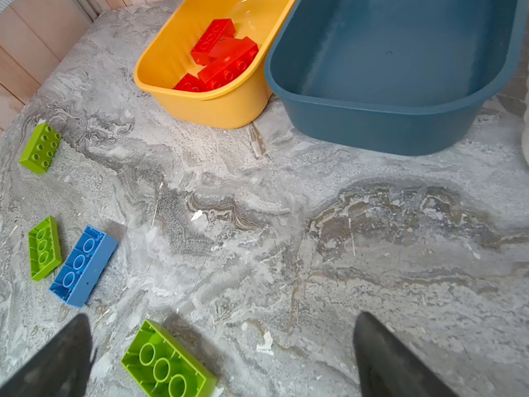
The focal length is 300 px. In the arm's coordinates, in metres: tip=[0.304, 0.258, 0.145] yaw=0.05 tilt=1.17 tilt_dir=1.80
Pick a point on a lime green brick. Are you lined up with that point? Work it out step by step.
Lime green brick: at (169, 372)
Going straight down, the gripper lands at: (307, 374)
Error right in the picture ≈ -0.091 m
Error up in the picture ≈ 0.002 m
Picture right, in the arm's axes = (cos(yaw), sin(yaw)) = (cos(0.05), sin(0.05)) = (0.999, 0.050)
Picture up, in the arm's axes = (-sin(yaw), cos(yaw)) = (-0.050, 0.999)
Move = error right · picture right + error up · picture up = -0.091 · (0.999, 0.050) + 0.002 · (-0.050, 0.999) = (-0.091, -0.003) m
Goal = tip + move = (0.304, 0.258) + (-0.091, -0.003) = (0.213, 0.255) m
Length of the move = √((-0.091)² + (-0.003)²) = 0.091 m
Lined up (within 0.02 m)? 0.091 ≥ 0.02, so no
